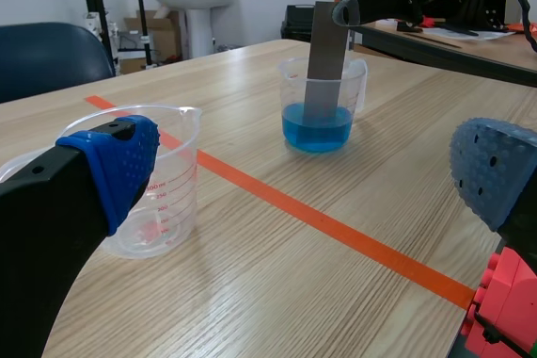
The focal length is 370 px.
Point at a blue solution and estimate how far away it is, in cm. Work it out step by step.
Pixel: (308, 134)
Opposite edges: (282, 125), (350, 131)
Apparent size = √((350 − 282)² + (131 − 125)²) = 68 px
Physical size ≈ 7.4 cm
Distance from the camera = focal length × physical size / apparent size = 370 × 7.4 / 68 = 40.3 cm
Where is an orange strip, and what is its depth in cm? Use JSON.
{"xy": [404, 266], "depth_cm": 25.7}
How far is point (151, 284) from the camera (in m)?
0.24
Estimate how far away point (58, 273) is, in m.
0.07
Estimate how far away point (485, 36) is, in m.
0.97
